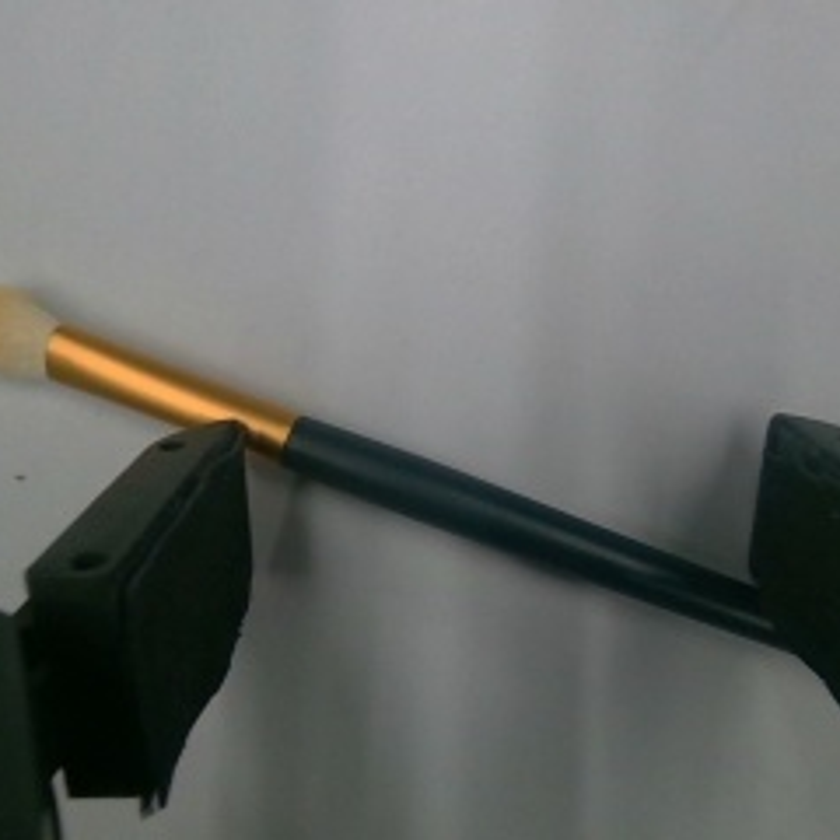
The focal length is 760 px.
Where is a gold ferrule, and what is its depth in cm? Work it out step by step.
Location: (96, 365)
Edge pixels: (46, 347), (285, 437)
Span in pixels = √((285 − 46)² + (437 − 347)²) = 255 px
Physical span ≈ 3.6 cm
Depth = focal length × physical span ÷ span in pixels = 760 × 3.6 ÷ 255 = 10.7 cm
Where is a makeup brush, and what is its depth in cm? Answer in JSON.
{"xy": [19, 341], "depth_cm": 10.6}
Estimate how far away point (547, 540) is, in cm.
10.2
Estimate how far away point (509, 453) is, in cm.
10.5
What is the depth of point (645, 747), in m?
0.11
